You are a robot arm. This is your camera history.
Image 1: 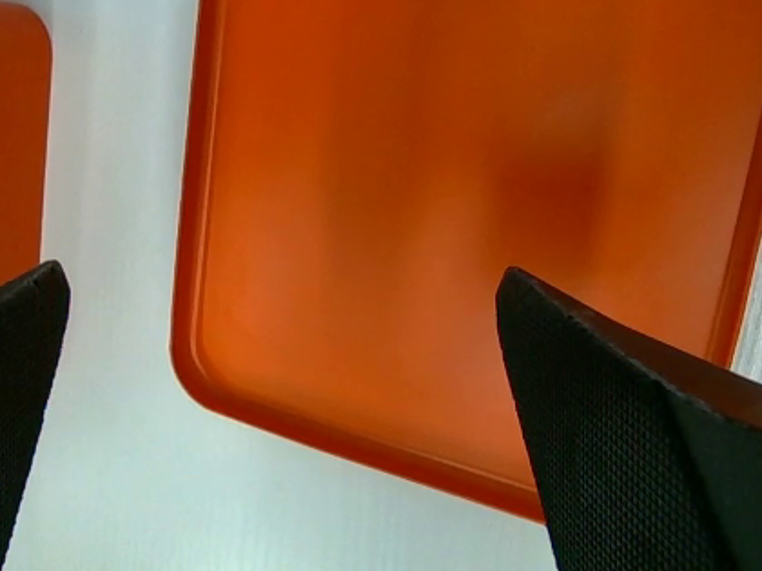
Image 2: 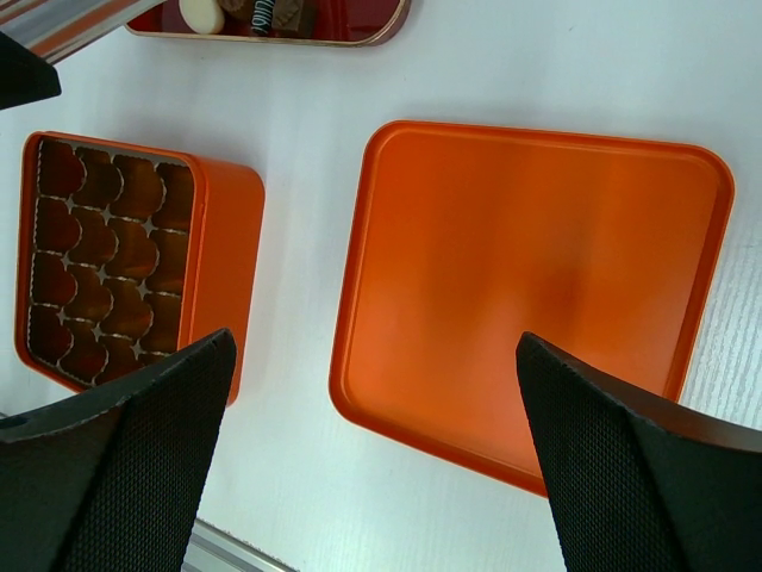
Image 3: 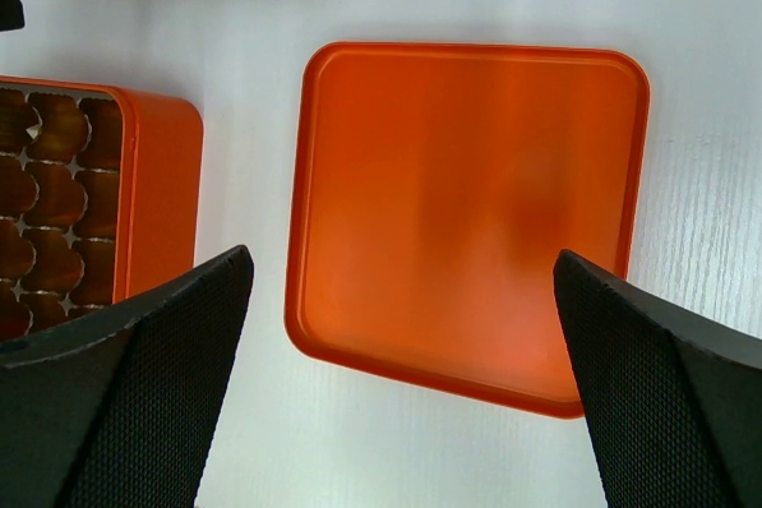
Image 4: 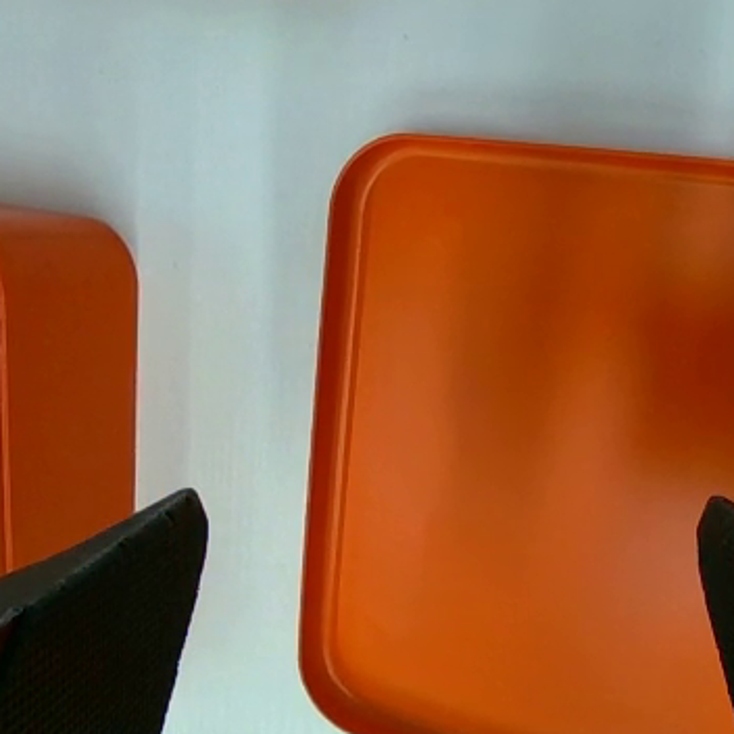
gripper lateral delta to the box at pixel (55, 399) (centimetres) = left: 12
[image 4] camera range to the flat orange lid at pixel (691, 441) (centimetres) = 21
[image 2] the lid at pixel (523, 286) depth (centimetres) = 25
